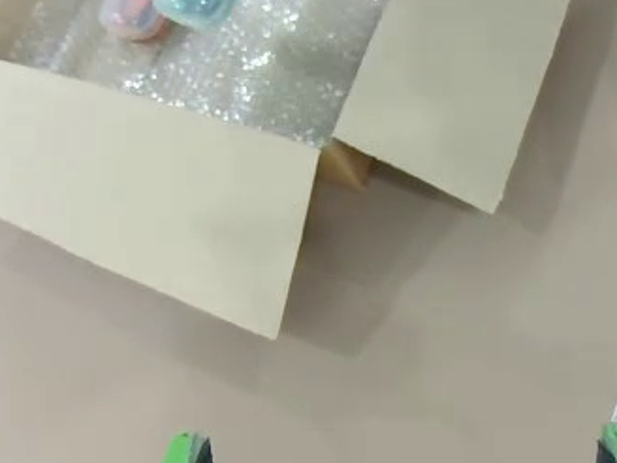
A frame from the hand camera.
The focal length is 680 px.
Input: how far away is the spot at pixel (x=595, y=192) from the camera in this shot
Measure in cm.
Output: 45.2 cm
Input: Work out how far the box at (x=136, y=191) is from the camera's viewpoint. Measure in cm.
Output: 47.6 cm
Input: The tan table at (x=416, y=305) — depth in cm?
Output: 47.6 cm
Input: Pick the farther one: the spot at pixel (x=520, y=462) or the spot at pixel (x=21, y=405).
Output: the spot at pixel (x=21, y=405)
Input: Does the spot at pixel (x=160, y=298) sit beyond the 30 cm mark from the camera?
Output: yes
